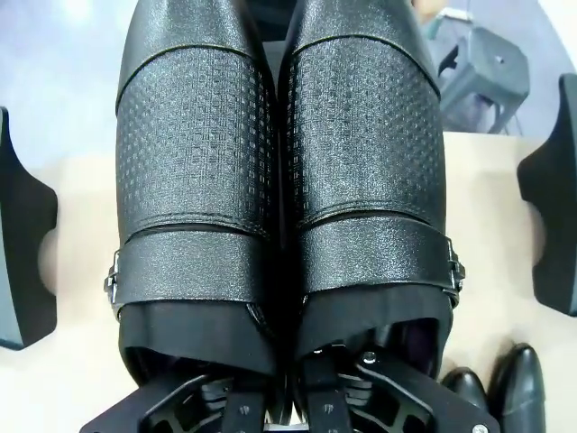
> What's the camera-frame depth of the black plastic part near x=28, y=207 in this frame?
270 millimeters.
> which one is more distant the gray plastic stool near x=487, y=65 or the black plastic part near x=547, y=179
The gray plastic stool.
